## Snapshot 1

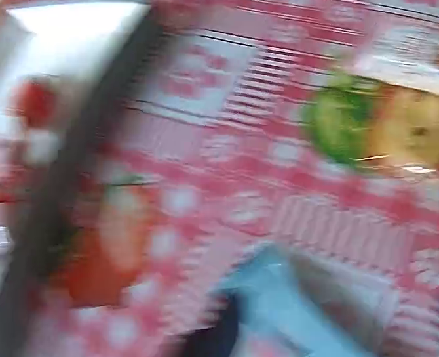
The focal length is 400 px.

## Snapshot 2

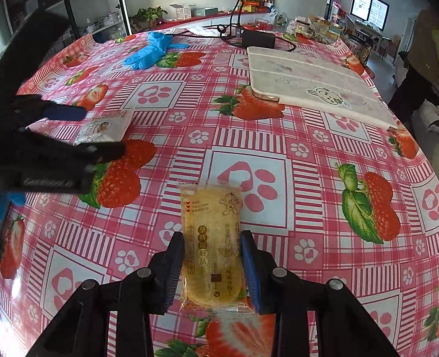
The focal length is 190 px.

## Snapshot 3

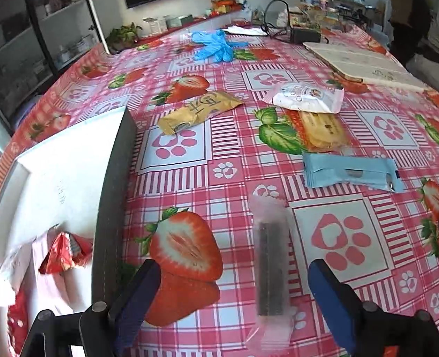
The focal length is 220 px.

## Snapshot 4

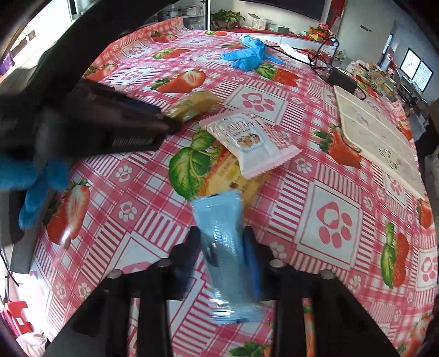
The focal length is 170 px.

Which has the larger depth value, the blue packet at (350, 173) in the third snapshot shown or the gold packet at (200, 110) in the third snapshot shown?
the gold packet
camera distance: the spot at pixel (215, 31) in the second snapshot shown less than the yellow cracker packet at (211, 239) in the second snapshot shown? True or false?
false
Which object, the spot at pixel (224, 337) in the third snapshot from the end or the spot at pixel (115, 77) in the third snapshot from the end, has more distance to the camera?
the spot at pixel (115, 77) in the third snapshot from the end
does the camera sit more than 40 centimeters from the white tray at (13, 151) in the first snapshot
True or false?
false
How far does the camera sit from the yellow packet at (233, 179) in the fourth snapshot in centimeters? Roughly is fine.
13 centimeters
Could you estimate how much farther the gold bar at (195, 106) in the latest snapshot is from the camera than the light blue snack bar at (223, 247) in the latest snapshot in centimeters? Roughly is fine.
6 centimeters
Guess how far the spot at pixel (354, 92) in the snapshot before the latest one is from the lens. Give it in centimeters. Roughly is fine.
25 centimeters
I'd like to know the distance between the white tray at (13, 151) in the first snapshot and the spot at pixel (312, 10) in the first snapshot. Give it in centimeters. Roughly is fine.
24 centimeters
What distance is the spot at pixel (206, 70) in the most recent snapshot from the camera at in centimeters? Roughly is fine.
24 centimeters
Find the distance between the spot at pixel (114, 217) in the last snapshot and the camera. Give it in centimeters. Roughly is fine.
13 centimeters
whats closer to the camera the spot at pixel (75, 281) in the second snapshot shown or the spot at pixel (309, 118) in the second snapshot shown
the spot at pixel (75, 281) in the second snapshot shown
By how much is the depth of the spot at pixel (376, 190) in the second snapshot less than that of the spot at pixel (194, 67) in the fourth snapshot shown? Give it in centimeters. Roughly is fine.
10 centimeters
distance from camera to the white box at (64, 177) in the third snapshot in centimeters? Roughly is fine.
20 centimeters
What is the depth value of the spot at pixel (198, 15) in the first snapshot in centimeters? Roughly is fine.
30 centimeters
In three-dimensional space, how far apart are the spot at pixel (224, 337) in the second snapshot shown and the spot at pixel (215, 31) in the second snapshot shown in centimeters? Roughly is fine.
52 centimeters
